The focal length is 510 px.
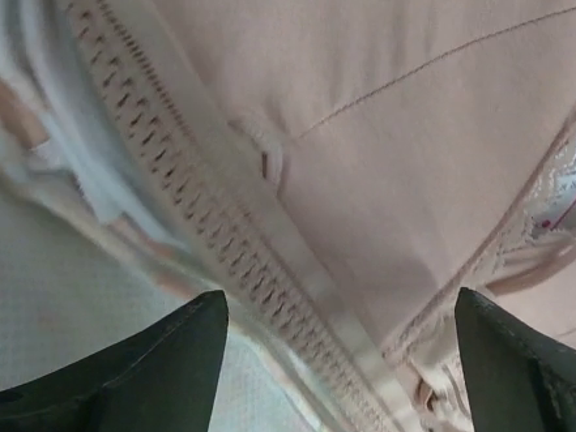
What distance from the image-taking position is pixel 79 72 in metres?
0.119

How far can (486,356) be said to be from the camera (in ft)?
0.370

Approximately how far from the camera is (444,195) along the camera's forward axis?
5.58 inches

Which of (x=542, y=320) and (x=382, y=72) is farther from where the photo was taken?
(x=542, y=320)

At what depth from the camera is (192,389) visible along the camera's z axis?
0.387ft

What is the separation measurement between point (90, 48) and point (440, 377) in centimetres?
13.4

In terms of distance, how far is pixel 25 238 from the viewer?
0.498 ft

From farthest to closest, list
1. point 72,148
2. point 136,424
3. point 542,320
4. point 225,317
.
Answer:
point 542,320, point 225,317, point 72,148, point 136,424

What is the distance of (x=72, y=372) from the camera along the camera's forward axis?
0.293 ft

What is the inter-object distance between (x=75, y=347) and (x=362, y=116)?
11.7cm

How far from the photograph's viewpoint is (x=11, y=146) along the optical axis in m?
0.135

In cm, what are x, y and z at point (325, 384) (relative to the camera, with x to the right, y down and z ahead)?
(1.1, 4.9, 14.5)

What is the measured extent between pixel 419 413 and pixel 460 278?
48mm

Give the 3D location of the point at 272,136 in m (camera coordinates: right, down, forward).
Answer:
(-0.004, -0.019, 0.127)

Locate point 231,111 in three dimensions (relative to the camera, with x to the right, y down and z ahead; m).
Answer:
(-0.013, -0.024, 0.122)

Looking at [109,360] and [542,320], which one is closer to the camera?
[109,360]

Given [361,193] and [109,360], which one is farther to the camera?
[361,193]

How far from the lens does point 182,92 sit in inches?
4.44

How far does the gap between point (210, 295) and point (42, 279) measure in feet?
0.182

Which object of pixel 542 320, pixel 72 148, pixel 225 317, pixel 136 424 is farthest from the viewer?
pixel 542 320

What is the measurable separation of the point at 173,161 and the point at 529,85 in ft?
0.309

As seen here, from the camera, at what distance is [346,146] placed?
13.2 cm

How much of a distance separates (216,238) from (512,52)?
0.294 feet
